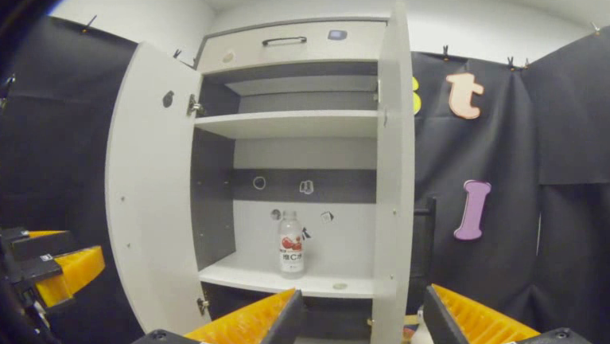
- depth check: pixel [479, 295] vs pixel [242, 47], which is farther
Answer in a sentence.
- Seen from the camera, of pixel [479, 295] and pixel [242, 47] the further one is pixel [479, 295].
- Along the viewing direction, how far away is pixel [192, 298]? No need to be exact. Answer in a sentence.
- Pixel [192, 298] is at a depth of 529 mm.
- For pixel [341, 248] and pixel [481, 332], how much farther from the camera is the first? No need to be exact. Answer in a sentence.
- The depth of pixel [341, 248] exceeds that of pixel [481, 332] by 734 mm.
- Quick one: depth of pixel [290, 60]? No need to be exact. Answer in a sentence.
- In this image, the depth of pixel [290, 60] is roughly 562 mm.
- Work out how far pixel [448, 170] is from the camera's viewpoint. No need to be exact. Answer in a sentence.
- Pixel [448, 170] appears at a camera distance of 968 mm.
